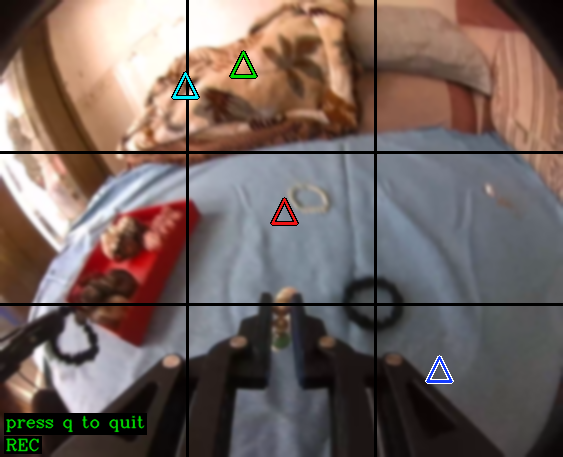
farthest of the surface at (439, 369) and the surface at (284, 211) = surface at (284, 211)
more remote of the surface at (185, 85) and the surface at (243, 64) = surface at (185, 85)
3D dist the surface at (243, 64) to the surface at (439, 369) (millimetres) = 567
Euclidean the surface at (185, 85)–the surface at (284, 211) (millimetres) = 497
